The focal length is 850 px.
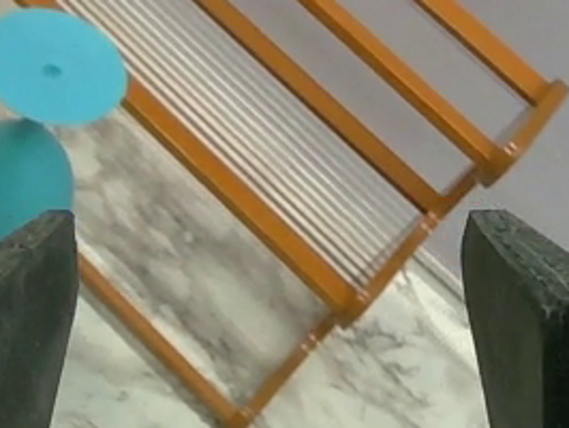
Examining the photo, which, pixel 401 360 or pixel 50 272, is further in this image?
pixel 401 360

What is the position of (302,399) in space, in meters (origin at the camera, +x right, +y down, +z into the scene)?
(0.015, 0.145, 0.688)

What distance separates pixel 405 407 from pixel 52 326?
62.2 cm

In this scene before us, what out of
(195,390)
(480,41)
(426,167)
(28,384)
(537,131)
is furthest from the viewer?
(426,167)

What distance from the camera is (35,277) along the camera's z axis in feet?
0.41

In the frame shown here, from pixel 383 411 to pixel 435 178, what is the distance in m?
0.20

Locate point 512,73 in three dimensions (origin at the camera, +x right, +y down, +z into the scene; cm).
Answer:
(14.7, -9.0, 53.4)

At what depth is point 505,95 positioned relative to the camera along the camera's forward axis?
1.815 feet

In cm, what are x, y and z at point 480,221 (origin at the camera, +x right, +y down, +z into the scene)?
(3.2, 0.1, 13.7)

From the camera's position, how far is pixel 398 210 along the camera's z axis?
64.9 centimetres

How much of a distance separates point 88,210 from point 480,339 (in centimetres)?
58.6

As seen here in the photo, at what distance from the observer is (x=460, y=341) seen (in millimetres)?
787

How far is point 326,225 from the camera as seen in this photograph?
1.994ft

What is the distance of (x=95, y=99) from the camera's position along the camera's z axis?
419mm

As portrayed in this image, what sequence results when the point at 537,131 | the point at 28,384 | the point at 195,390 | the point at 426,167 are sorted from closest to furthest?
the point at 28,384 < the point at 537,131 < the point at 195,390 < the point at 426,167

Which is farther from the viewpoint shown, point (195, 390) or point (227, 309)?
point (227, 309)

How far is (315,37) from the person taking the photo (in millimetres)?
700

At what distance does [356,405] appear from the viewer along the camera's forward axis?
2.313ft

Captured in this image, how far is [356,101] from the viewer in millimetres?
700

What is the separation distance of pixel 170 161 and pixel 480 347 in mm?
632

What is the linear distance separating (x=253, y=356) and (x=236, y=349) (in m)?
0.01

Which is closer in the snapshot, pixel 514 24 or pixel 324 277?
pixel 324 277

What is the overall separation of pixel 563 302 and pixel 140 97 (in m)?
0.49
